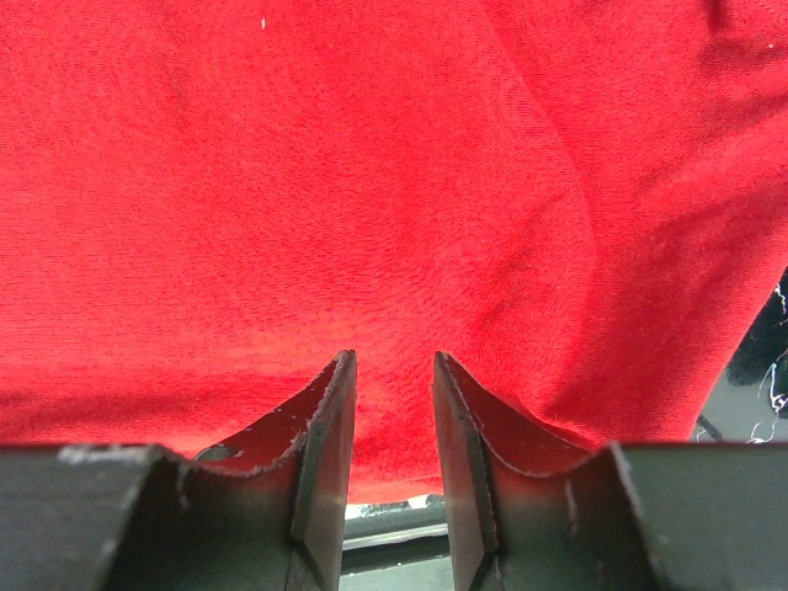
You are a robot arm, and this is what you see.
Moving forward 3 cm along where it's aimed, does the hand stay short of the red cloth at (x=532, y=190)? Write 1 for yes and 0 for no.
1
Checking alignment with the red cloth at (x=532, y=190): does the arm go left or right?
right
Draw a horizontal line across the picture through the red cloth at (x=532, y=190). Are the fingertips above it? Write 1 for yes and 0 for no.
0
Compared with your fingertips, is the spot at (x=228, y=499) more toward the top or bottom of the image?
bottom
